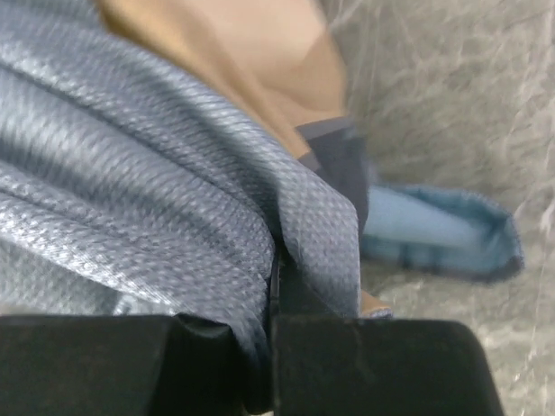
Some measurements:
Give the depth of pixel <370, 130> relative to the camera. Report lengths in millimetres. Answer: 252
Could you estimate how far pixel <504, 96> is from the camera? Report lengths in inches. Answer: 8.6
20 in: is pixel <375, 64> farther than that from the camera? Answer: No.
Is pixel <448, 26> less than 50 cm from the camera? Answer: Yes.
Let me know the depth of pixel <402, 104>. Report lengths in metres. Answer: 0.242
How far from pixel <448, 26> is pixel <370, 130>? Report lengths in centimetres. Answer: 8.1
